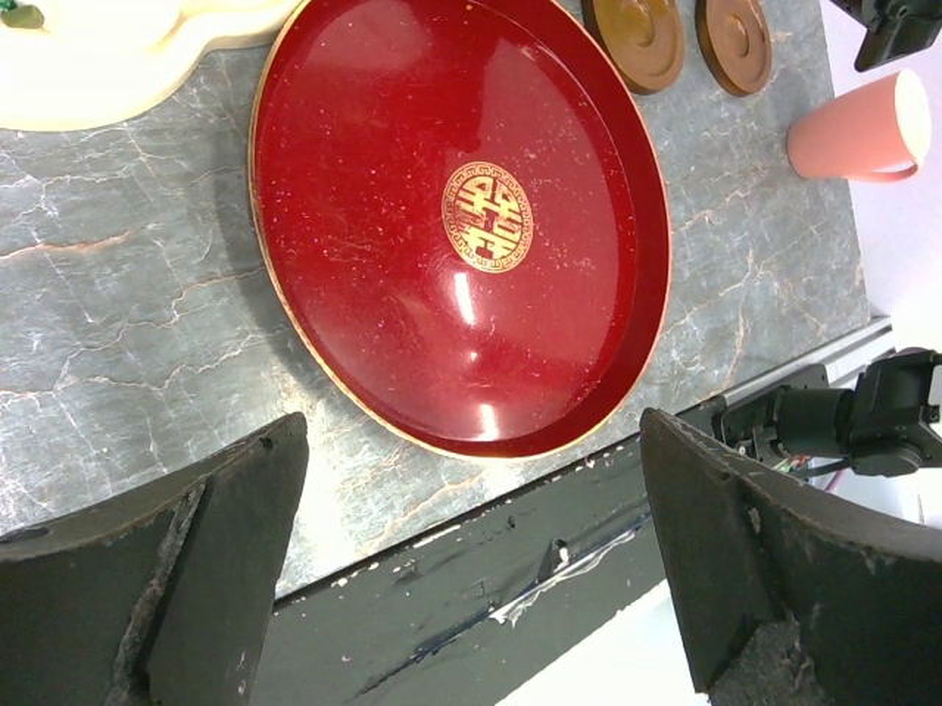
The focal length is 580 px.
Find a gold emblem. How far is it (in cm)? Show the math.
Location: (486, 206)
Endpoints: (487, 162), (487, 271)
Apparent span = 271 - 162 = 109 px
Physical span ≈ 7.0 cm
Distance from the camera = focal length × physical span / apparent span = 580 × 7.0 / 109 = 37.2 cm
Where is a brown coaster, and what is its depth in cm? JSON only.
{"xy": [733, 40], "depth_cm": 53.7}
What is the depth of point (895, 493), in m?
0.707
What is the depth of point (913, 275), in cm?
69.0
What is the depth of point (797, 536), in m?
0.078
